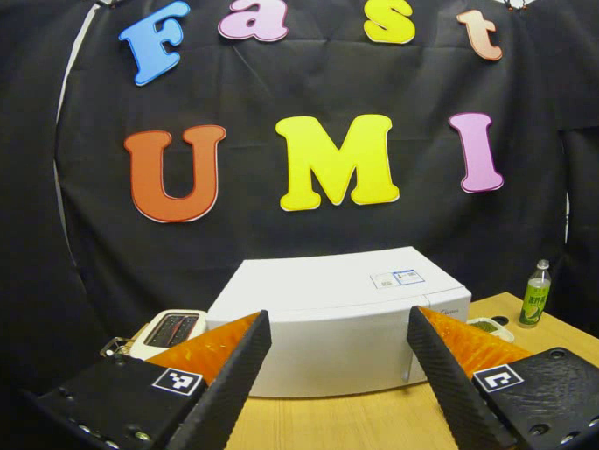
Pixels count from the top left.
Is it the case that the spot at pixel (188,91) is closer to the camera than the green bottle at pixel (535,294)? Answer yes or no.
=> No
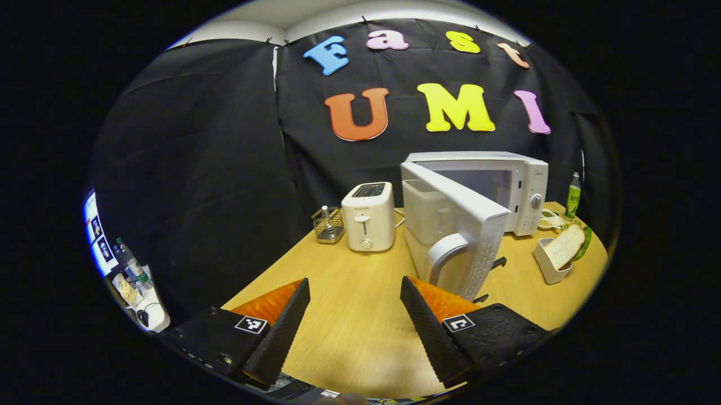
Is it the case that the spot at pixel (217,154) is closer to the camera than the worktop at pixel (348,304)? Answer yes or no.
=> No
